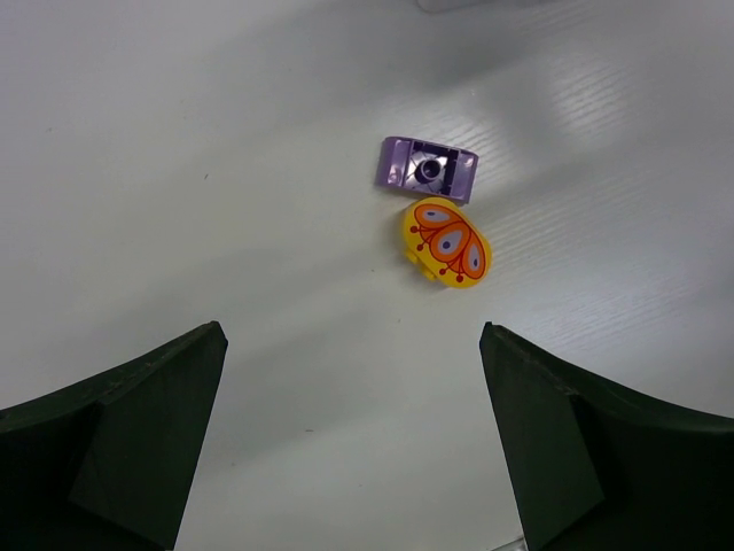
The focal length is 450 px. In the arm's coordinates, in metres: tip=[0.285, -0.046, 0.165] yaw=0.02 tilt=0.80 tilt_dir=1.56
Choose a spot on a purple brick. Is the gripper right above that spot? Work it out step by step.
Purple brick: pixel (428, 170)
Going straight down, the gripper lands at: (353, 285)
Error right in the image ≈ 0.048 m
Error up in the image ≈ 0.074 m
Image right, in the arm's axes = (cos(yaw), sin(yaw)) = (cos(0.02), sin(0.02)) = (1.000, 0.020)
Image up, in the arm's axes = (-sin(yaw), cos(yaw)) = (-0.020, 1.000)
Move = error right * image right + error up * image up = 0.048 * (1.000, 0.020) + 0.074 * (-0.020, 1.000) = (0.047, 0.075) m
New position = tip + move = (0.285, -0.046) + (0.047, 0.075) = (0.332, 0.029) m
Distance to move = sqrt(0.047^2 + 0.075^2) = 0.089 m
Lined up (within 0.02 m)? 0.089 >= 0.02, so no
